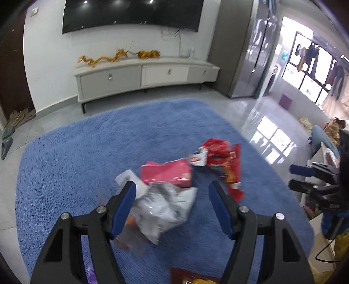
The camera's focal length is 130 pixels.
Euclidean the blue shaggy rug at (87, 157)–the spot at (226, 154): 0.247 m
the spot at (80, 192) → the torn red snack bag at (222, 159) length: 0.233 m
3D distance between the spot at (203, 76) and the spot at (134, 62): 0.975 m
